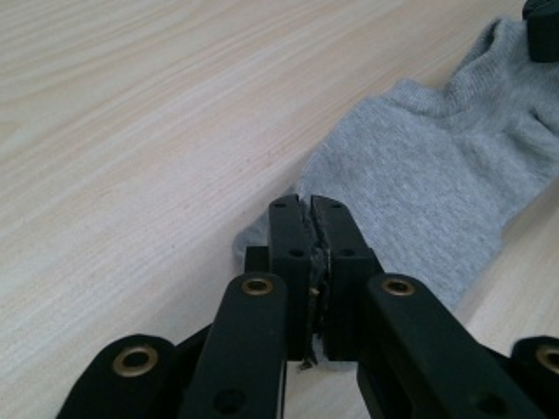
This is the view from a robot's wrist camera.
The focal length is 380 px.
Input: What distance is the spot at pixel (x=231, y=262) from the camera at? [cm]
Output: Roughly 15.6 centimeters.
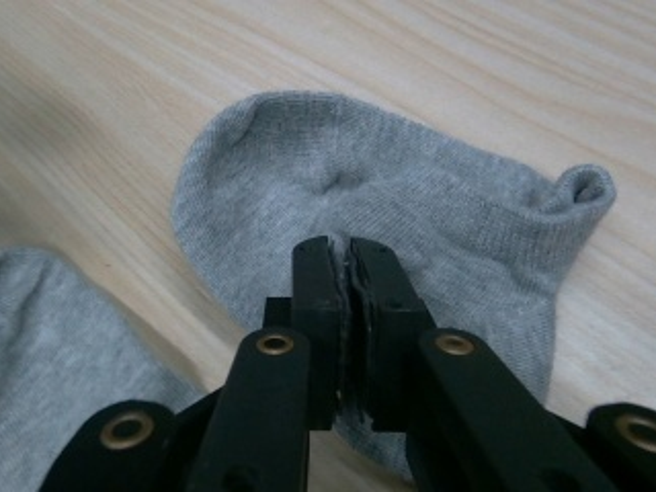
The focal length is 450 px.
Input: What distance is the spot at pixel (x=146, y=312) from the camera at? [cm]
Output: Roughly 11.8 centimeters.
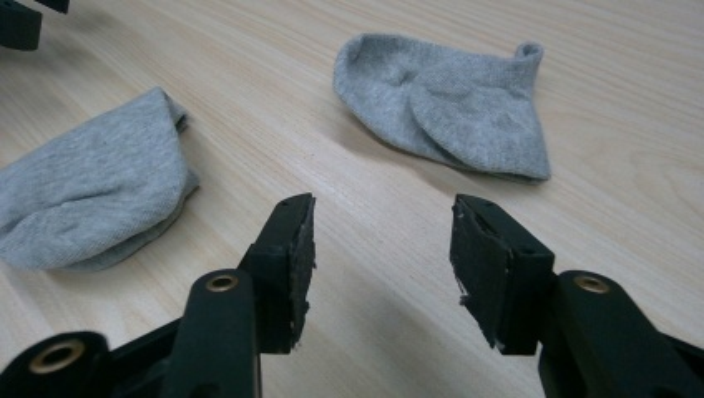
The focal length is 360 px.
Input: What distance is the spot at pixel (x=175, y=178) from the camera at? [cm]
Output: Roughly 14.1 centimeters.
